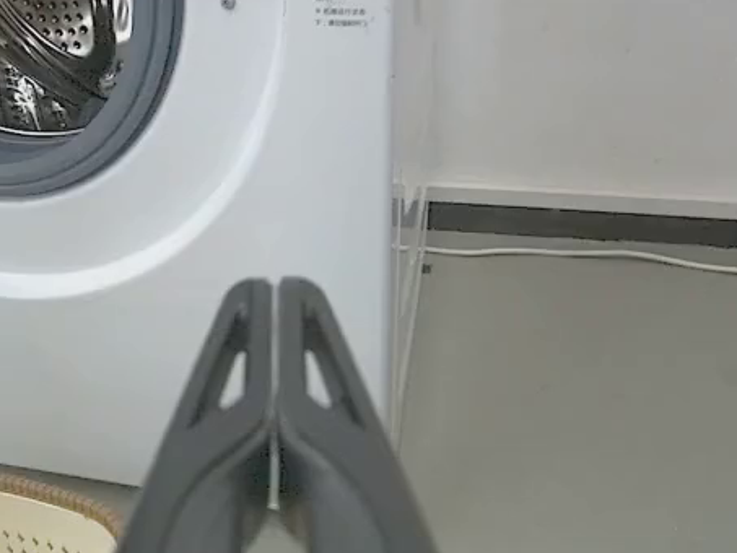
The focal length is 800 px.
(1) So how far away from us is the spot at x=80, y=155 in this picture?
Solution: 21.0 inches
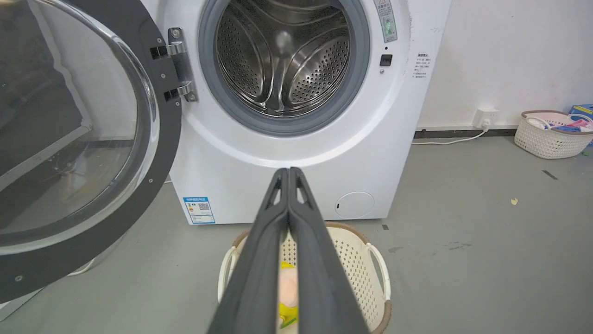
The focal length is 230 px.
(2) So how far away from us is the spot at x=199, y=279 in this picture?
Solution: 22.6 inches
